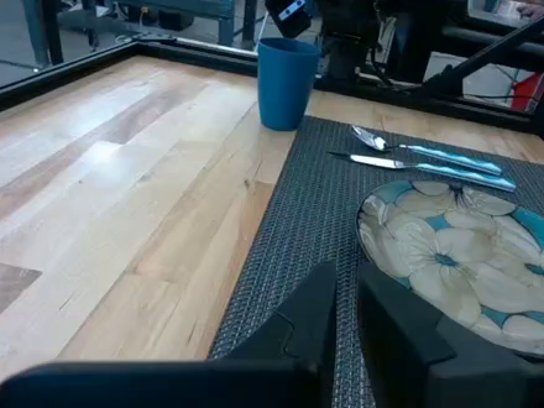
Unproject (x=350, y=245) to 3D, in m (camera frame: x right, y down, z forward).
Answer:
(0.066, 0.035, 0.331)

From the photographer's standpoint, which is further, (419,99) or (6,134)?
(419,99)

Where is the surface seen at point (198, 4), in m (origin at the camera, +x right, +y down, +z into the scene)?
(-0.439, -1.206, 2.481)

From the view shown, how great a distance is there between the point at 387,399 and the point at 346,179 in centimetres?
35.9

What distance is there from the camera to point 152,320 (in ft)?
0.83

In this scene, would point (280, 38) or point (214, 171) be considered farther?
point (280, 38)

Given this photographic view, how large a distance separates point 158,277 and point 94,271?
0.04m

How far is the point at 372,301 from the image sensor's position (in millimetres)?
82

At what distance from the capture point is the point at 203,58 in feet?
2.44

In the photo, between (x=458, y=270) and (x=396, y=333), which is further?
(x=458, y=270)

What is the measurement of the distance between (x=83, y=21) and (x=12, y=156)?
10.049ft

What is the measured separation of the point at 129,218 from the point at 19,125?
0.21 metres

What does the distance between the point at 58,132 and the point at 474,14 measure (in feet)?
4.40

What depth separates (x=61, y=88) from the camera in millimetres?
560

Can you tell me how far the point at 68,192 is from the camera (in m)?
0.36

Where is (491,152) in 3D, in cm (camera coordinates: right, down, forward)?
(33.8, -7.9, 58.8)

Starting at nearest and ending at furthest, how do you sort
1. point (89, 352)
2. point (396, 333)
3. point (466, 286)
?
point (396, 333)
point (89, 352)
point (466, 286)

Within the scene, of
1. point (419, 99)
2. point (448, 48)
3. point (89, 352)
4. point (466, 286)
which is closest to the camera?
point (89, 352)

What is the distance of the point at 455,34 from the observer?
1215 millimetres

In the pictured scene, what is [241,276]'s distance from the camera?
0.29 m

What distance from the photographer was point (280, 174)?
421 millimetres

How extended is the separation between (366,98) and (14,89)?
0.53 meters

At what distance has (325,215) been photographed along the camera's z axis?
0.36 meters
